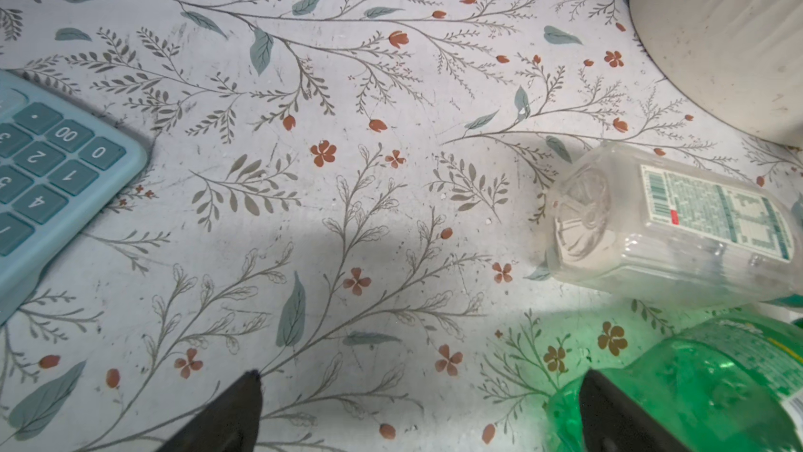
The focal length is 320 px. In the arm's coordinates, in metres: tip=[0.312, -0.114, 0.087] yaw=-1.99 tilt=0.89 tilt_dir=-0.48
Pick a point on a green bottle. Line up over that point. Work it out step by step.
Green bottle: pixel (757, 386)
Where the gripper would land: (404, 380)
Error right in the image ≈ 0.130 m
Error up in the image ≈ -0.001 m
Image right, in the arm's axes = (cos(yaw), sin(yaw)) = (cos(-1.99), sin(-1.99)) = (-0.407, -0.913)
Image up, in the arm's axes = (-sin(yaw), cos(yaw)) = (0.913, -0.407)
Move = error right × image right + error up × image up = 0.130 × (-0.407, -0.913) + (-0.001) × (0.913, -0.407) = (-0.054, -0.118) m
Goal = tip + move = (0.312, -0.114) + (-0.054, -0.118) = (0.258, -0.232) m
Distance to move = √((-0.054)² + (-0.118)²) = 0.130 m
Already lined up (within 0.02 m)? 0.130 ≥ 0.02, so no
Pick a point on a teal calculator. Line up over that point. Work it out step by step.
Teal calculator: pixel (48, 162)
Where the gripper would land: (404, 380)
Error right in the image ≈ -0.186 m
Error up in the image ≈ 0.098 m
Image right, in the arm's axes = (cos(yaw), sin(yaw)) = (cos(-1.99), sin(-1.99)) = (-0.407, -0.913)
Image up, in the arm's axes = (-sin(yaw), cos(yaw)) = (0.913, -0.407)
Move = error right × image right + error up × image up = -0.186 × (-0.407, -0.913) + 0.098 × (0.913, -0.407) = (0.165, 0.130) m
Goal = tip + move = (0.312, -0.114) + (0.165, 0.130) = (0.477, 0.016) m
Distance to move = √(0.165² + 0.130²) = 0.210 m
Already lined up (within 0.02 m)? 0.210 ≥ 0.02, so no
